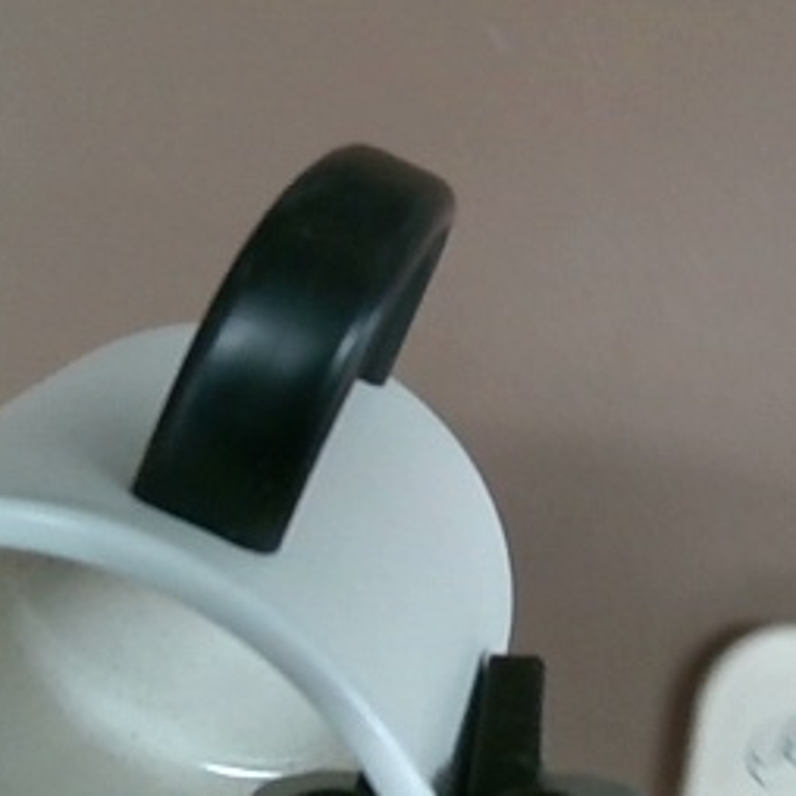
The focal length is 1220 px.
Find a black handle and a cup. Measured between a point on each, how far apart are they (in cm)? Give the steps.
Black handle: pixel (321, 296), depth ~ 11.4 cm
Cup: pixel (42, 628), depth ~ 19.3 cm
Gap in the image plane ~ 7.9 cm
Depth gap = 19.3 - 11.4 = 7.9 cm
Total distance = sqrt(gap in the image plane**2 + depth gap**2) = sqrt(7.9**2 + 7.9**2) = 11.2 cm
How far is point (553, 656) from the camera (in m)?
0.436
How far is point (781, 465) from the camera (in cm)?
46.7
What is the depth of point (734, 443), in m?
0.461
